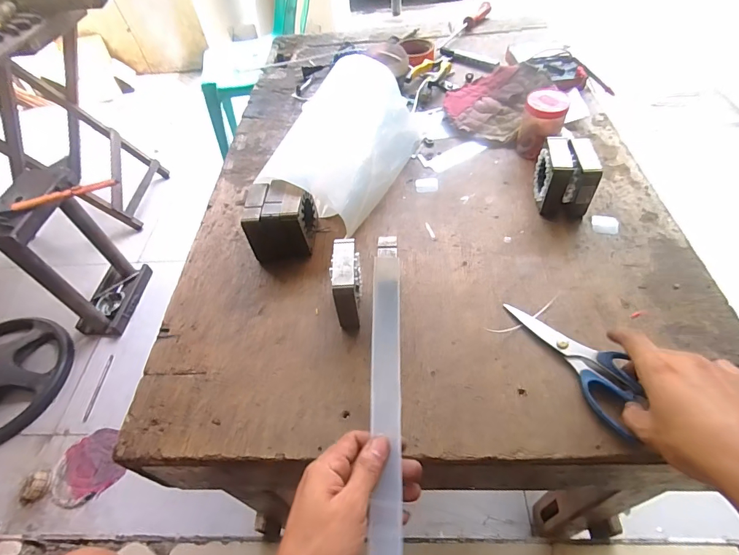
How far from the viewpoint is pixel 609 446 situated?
0.36 m

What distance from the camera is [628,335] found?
1.151ft

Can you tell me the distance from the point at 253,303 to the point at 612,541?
0.78 meters

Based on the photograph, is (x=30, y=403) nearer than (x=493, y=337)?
No

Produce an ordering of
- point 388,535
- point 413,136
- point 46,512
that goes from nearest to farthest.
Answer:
point 388,535 → point 413,136 → point 46,512

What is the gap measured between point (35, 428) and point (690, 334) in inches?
60.28

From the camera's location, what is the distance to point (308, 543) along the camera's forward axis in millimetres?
288

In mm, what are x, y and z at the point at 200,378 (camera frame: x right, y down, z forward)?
(-185, 111, 446)

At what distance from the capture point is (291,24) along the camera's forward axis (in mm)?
1281

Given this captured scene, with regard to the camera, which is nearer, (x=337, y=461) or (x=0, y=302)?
(x=337, y=461)

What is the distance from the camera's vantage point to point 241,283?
1.714 feet

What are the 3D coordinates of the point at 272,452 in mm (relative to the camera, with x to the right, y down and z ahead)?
(-92, 167, 388)

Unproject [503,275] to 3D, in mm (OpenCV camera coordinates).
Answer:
(163, -3, 495)

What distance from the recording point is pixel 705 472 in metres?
0.26

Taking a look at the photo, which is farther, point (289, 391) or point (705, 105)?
point (705, 105)

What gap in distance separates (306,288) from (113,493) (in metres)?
0.94

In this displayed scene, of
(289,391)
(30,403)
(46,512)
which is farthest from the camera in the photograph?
(30,403)

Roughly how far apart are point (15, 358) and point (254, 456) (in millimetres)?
1288

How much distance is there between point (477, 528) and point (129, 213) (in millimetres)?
1565

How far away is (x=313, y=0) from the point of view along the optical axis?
2.19 metres

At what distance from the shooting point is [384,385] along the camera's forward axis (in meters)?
0.38

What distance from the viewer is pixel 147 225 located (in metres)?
1.62

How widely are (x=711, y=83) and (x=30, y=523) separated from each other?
3.20 meters
